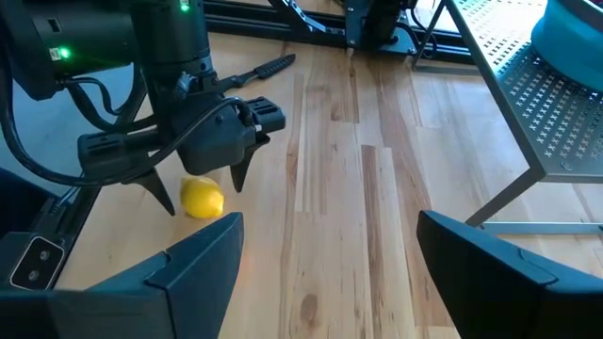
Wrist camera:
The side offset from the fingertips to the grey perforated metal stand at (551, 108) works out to 24.3 centimeters right.
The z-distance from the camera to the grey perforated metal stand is 31.5 centimeters.
